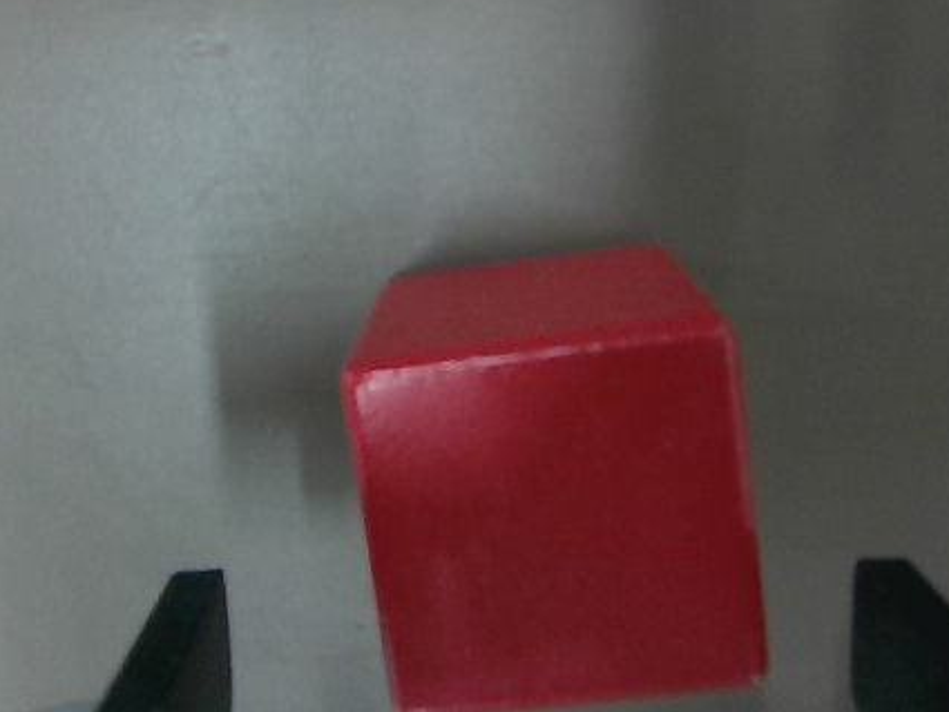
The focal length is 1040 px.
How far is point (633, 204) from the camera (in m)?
0.175
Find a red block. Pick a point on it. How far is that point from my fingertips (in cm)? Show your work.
Where the fingertips would meet: pixel (532, 589), depth: about 16.0 cm
Red block: pixel (548, 414), depth: about 12.6 cm
Ahead = object depth - fingertip depth = 12.6 - 16.0 = -3.4 cm
Right of the fingertips: about -0.1 cm
Down from the fingertips: about -3.4 cm
Total distance = sqrt(ahead^2 + right^2 + down^2) = sqrt((-3.4)^2 + (-0.1)^2 + (-3.4)^2) = 4.8 cm
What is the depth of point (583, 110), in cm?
17.2
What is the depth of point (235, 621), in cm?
18.9
